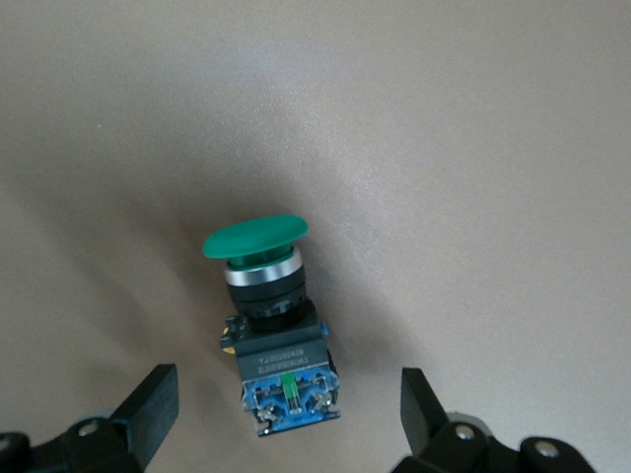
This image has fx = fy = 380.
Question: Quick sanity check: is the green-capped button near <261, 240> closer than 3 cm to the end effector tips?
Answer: nope

